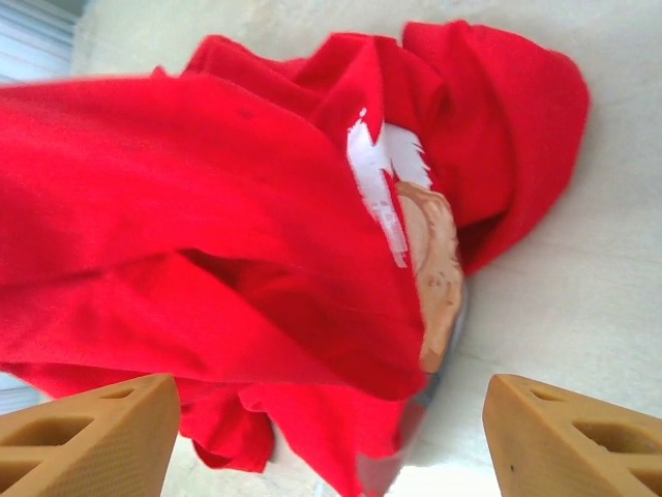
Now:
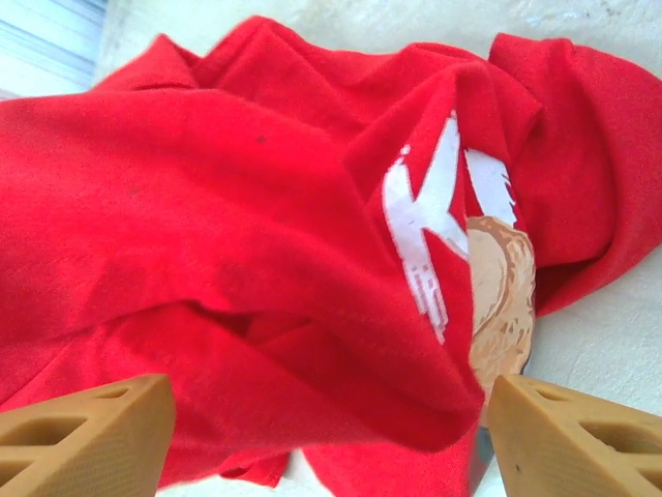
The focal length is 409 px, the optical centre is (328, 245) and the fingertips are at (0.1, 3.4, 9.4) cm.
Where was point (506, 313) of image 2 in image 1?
[431, 267]
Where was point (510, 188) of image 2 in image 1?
[424, 156]
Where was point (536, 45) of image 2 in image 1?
[437, 28]
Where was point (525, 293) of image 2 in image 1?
[448, 248]
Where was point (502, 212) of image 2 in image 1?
[418, 177]
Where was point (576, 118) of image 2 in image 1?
[476, 88]
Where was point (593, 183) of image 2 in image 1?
[495, 145]
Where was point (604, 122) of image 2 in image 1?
[496, 89]
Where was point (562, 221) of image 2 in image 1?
[473, 181]
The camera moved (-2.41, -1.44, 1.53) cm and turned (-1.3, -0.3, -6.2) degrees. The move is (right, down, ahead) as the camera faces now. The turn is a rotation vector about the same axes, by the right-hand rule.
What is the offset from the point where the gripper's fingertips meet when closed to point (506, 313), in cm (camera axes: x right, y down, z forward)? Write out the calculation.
In image 1: (431, 267)
Lens distortion: small
Corrected for the turn = (431, 267) rotated by (1.3, 0.3, 6.2) degrees = (431, 269)
Shift in x = 431 - 506 = -75 px
Pixels from centre = 431 - 328 = 103 px
Depth = (focal length · move right - pixels from centre · move ahead) / shift = (409 · (-2.41) - 103 · 1.53) / (-75) = (-985.69 - 157.59) / (-75) = -1143.28 / (-75) = 15.2 cm
Right of the camera = (x - centre x) · depth / focal length = (506 - 328) · 15.2 / 409 = 6.6 cm
Down from the camera = (y - centre y) · depth / focal length = (313 - 245) · 15.2 / 409 = 2.5 cm
Offset = (right, down, depth) - fingertips = (6.6, 2.5, 15.2) - (0.1, 3.4, 9.4) = (6.5, -0.9, 5.8) cm
If I closed now, would that point be between the fingertips? no
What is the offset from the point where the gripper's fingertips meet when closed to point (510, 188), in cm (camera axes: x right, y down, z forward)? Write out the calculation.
In image 1: (424, 156)
Lens distortion: small
Corrected for the turn = (424, 156) rotated by (1.3, 0.3, 6.2) degrees = (436, 157)
Shift in x = 436 - 510 = -74 px
Pixels from centre = 436 - 328 = 108 px
Depth = (focal length · move right - pixels from centre · move ahead) / shift = (409 · (-2.41) - 108 · 1.53) / (-74) = (-985.69 - 165.24) / (-74) = -1150.93 / (-74) = 15.6 cm
Right of the camera = (x - centre x) · depth / focal length = (510 - 328) · 15.6 / 409 = 6.9 cm
Down from the camera = (y - centre y) · depth / focal length = (188 - 245) · 15.6 / 409 = -2.2 cm
Offset = (right, down, depth) - fingertips = (6.9, -2.2, 15.6) - (0.1, 3.4, 9.4) = (6.8, -5.6, 6.2) cm
If I closed now, would that point be between the fingertips? no
